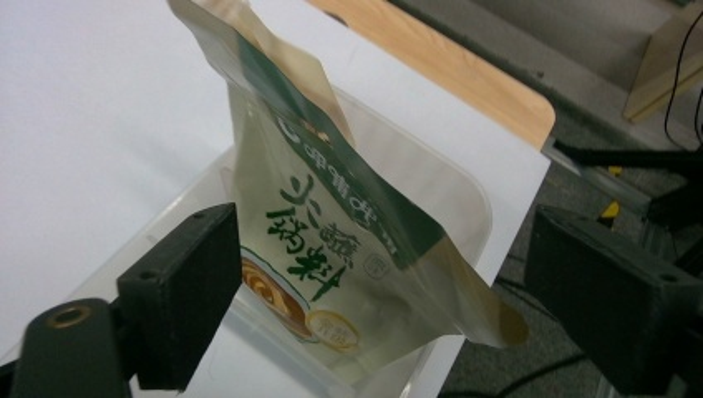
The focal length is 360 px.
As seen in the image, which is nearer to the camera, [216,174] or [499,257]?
[216,174]

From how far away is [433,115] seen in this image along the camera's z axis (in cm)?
32.1

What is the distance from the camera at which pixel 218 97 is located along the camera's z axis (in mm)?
289

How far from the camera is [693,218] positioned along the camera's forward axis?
1021mm

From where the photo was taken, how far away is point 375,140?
207mm

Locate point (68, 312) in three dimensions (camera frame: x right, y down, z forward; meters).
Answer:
(-0.049, 0.020, 0.062)

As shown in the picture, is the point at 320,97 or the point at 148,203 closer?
the point at 320,97

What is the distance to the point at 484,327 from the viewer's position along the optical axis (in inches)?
3.30

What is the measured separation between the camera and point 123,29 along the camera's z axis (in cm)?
30.3

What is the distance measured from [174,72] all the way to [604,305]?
12.58 inches

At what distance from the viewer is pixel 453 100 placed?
0.33 m

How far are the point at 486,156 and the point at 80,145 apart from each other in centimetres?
31.4

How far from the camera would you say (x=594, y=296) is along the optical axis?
0.07 meters

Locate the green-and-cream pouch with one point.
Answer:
(332, 241)

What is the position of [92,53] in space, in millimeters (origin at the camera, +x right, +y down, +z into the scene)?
(-208, -116, 287)

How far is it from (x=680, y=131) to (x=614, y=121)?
0.26 metres

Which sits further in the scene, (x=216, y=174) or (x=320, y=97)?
(x=216, y=174)

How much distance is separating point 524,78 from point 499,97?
1.05 m

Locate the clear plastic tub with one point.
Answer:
[463,199]
